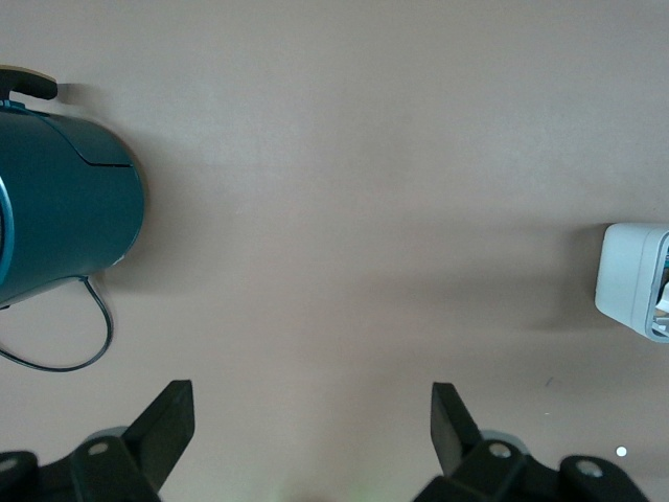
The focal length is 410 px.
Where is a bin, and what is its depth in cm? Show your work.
Location: (625, 275)
Edges: (631, 223), (631, 328)
Span in the image = 328 - 223 = 105 px
Physical span ≈ 14.8 cm
Distance from the camera = focal length · physical span / span in the image = 410 · 14.8 / 105 = 57.8 cm
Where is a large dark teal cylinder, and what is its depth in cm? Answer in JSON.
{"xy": [63, 204], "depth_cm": 42.7}
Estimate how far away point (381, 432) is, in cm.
67.8
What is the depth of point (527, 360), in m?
0.654
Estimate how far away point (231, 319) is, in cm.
64.1
